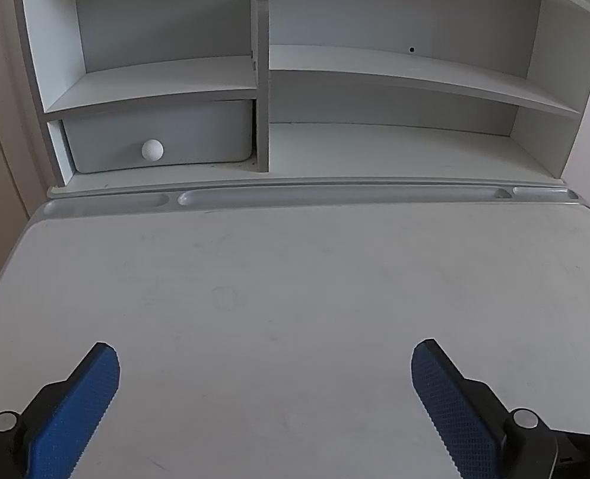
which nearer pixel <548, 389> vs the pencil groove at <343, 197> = Pixel <548, 389>
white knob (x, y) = <152, 149>
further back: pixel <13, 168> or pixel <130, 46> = Pixel <13, 168>
